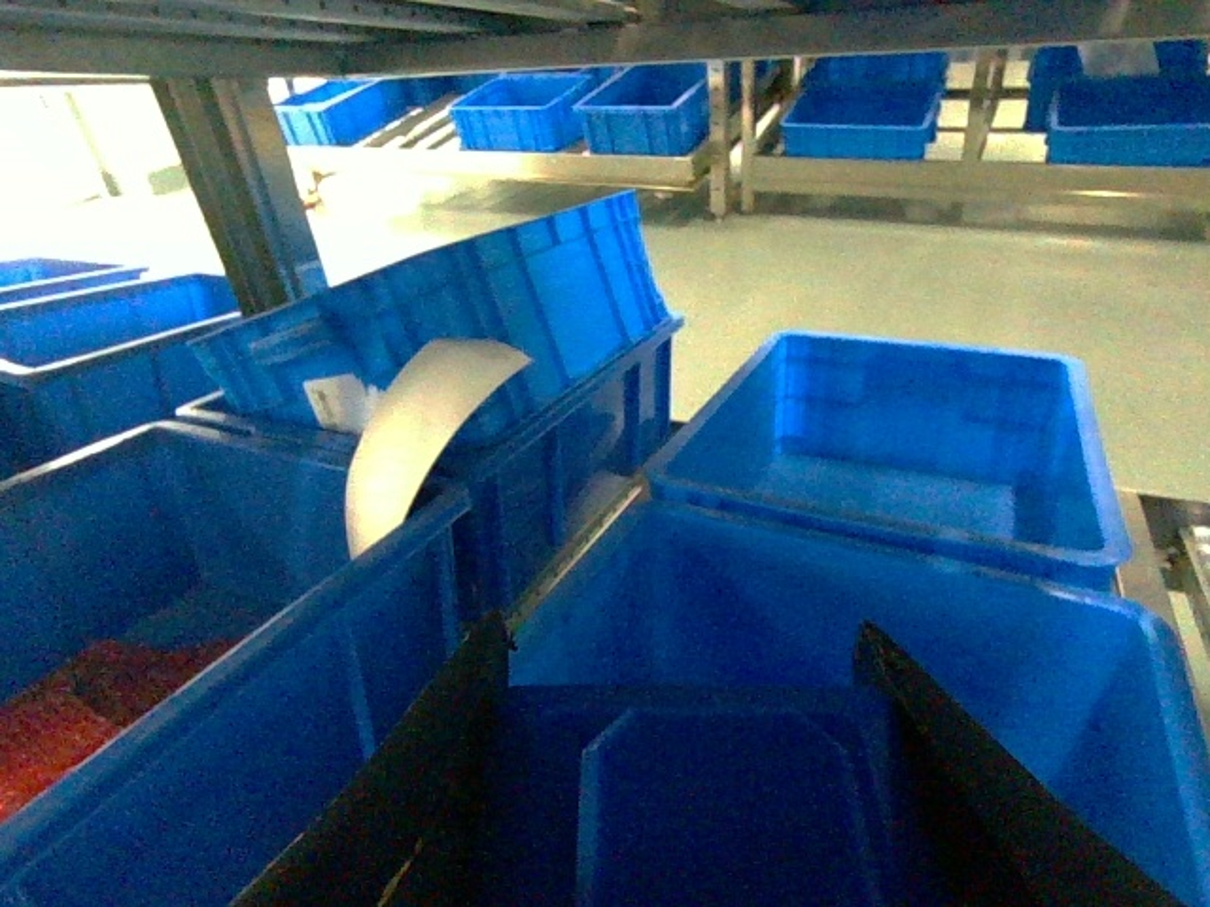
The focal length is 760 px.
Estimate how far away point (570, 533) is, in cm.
77.1
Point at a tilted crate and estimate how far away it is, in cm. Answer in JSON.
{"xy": [511, 303], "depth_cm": 67.4}
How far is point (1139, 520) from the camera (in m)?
0.776
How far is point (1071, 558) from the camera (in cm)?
46.1
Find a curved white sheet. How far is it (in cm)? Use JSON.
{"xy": [416, 426], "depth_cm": 54.1}
